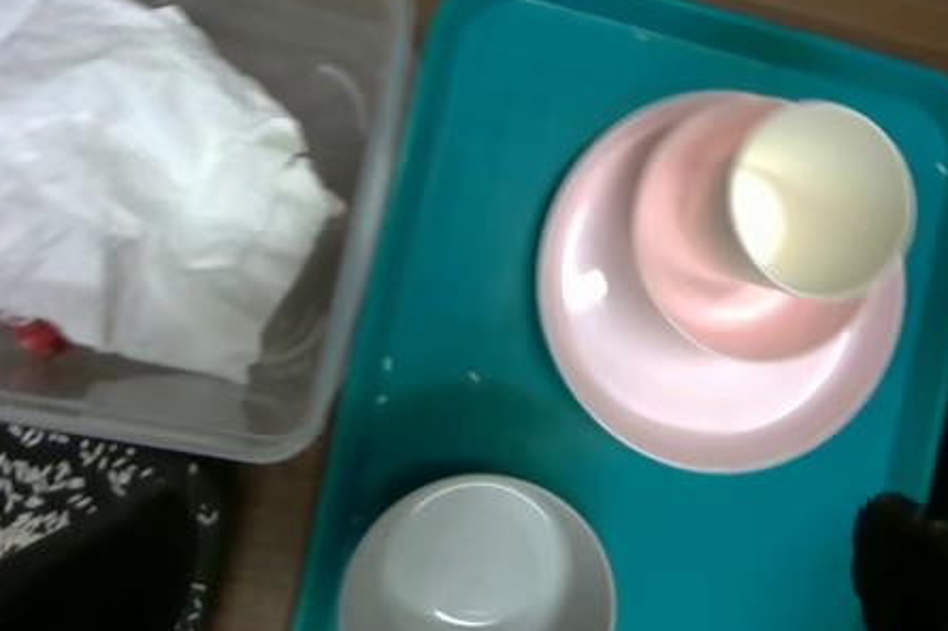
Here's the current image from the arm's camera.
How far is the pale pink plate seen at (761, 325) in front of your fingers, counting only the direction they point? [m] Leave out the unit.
0.225
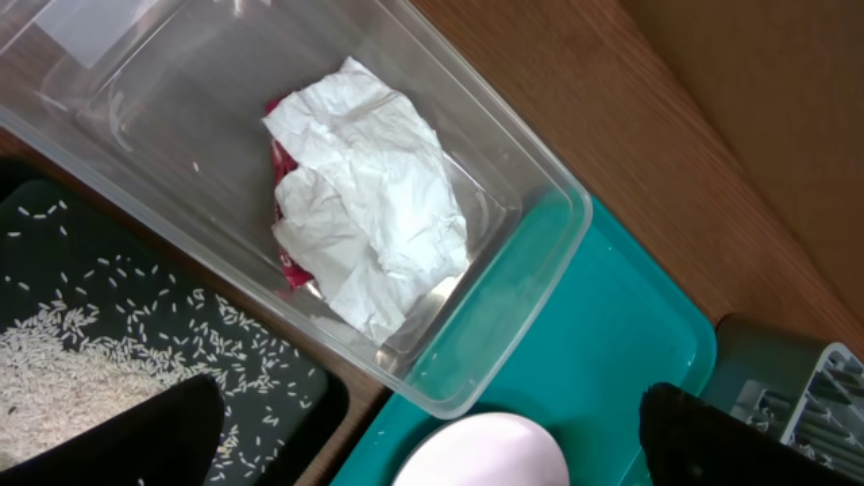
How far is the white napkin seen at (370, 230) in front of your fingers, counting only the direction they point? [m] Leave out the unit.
0.207
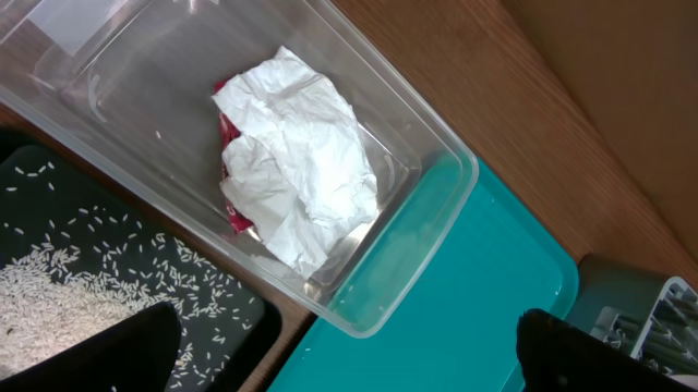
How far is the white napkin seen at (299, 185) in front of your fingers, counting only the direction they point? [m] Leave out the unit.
0.207
